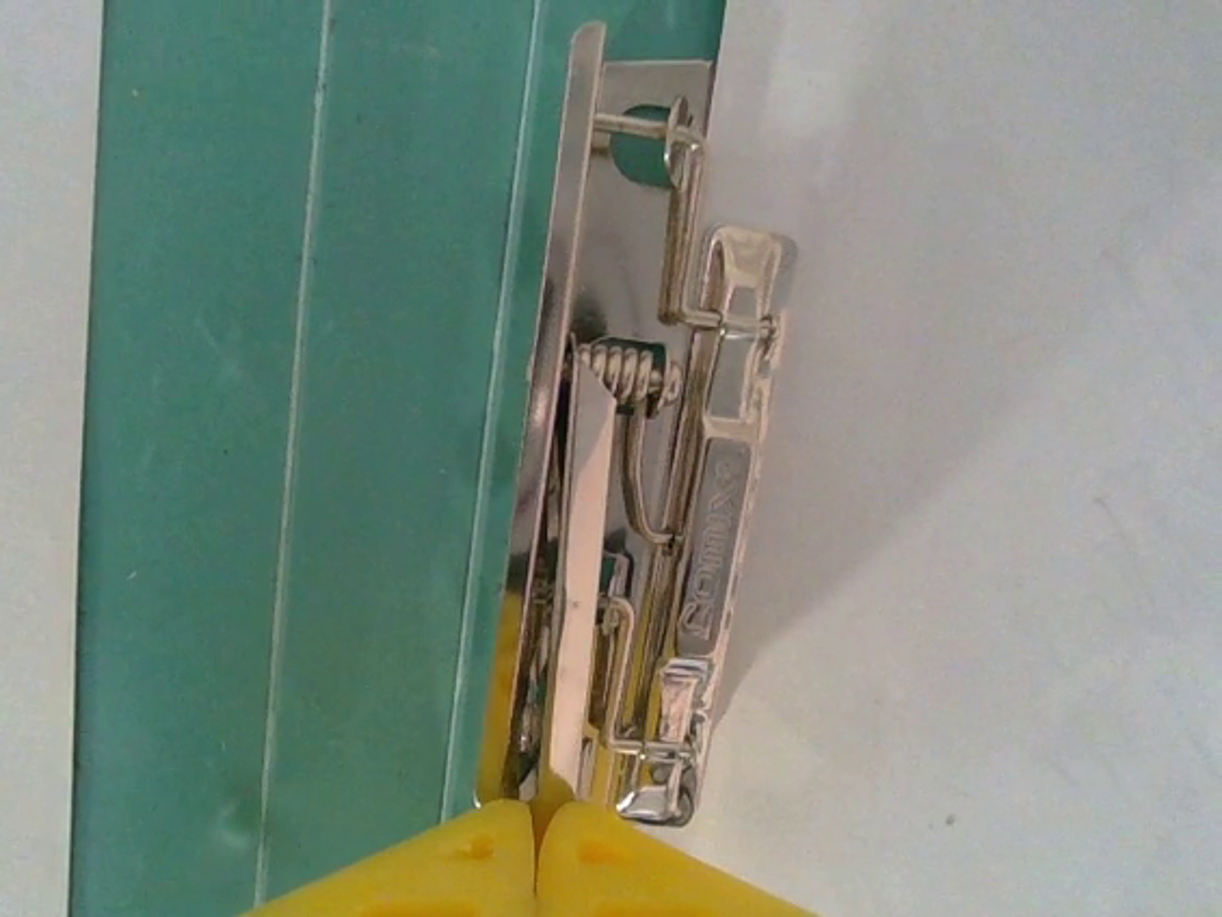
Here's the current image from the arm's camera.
the metal clip at pixel <656, 351> max extent (m):
0.075
the metal clip at pixel <656, 351> camera range (m):
0.080
